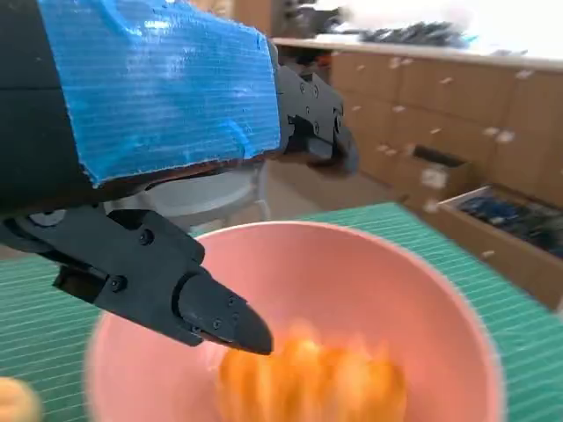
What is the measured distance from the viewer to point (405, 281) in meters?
0.233

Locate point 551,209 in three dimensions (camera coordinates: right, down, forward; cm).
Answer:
(119.8, -1.5, 151.1)

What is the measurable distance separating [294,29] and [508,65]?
5.644 feet

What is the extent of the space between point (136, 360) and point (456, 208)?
162.9 centimetres

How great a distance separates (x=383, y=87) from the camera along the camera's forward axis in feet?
6.855

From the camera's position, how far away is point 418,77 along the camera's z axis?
6.193 feet

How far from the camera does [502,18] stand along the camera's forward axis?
1633mm

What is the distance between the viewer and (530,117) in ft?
4.881

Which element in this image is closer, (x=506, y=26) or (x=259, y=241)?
(x=259, y=241)

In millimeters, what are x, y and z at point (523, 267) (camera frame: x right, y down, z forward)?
(901, 202, 1264)

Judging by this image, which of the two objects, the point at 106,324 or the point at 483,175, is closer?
the point at 106,324

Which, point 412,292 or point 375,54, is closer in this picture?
point 412,292

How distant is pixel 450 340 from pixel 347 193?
73.82 inches

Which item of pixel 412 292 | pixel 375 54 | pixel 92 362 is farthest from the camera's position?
pixel 375 54

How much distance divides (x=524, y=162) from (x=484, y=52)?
1.846 feet

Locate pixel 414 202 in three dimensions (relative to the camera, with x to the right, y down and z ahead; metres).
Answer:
(0.709, -0.056, 1.818)

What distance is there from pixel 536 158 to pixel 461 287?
152.7 cm

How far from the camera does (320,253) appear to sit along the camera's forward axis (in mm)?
270

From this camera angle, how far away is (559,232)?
4.383ft

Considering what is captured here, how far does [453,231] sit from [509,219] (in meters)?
0.224

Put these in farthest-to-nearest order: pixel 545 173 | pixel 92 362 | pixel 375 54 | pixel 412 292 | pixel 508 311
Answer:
pixel 375 54 → pixel 545 173 → pixel 508 311 → pixel 412 292 → pixel 92 362

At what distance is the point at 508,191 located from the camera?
5.335 ft

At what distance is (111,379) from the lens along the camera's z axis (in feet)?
0.492
